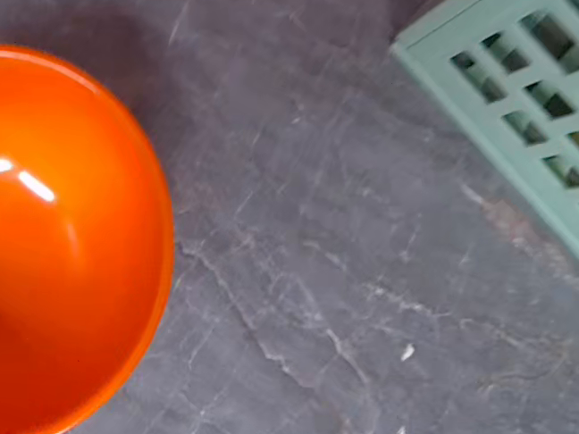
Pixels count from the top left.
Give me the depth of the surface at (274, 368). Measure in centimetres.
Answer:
about 24.5 cm
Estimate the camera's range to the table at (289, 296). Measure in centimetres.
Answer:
about 24.7 cm
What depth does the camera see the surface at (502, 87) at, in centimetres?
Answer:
about 23.0 cm
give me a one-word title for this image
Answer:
Bowl
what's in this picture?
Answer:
A shiny orange bowl at the left edge and a pale green slotted plastic basket or crate at the top right, on a grey marbled surface.
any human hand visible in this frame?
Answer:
No, no hand visible.
